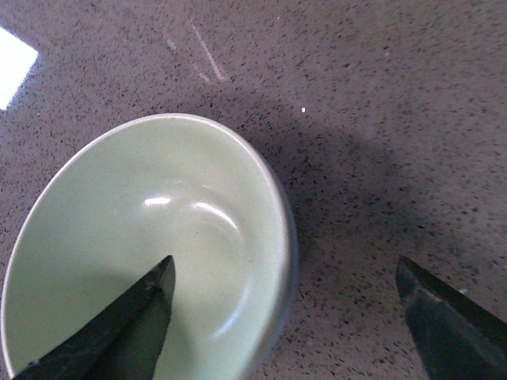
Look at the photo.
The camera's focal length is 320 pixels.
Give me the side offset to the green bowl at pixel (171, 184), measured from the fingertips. Left by 5.8 cm
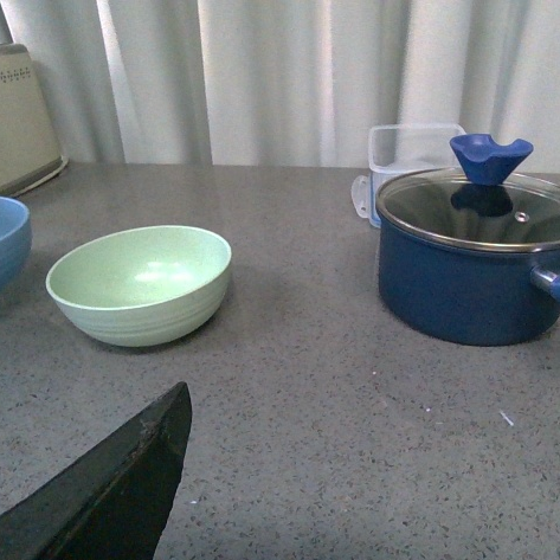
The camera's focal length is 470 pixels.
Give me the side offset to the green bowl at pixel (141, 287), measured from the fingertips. Left by 18.5 cm
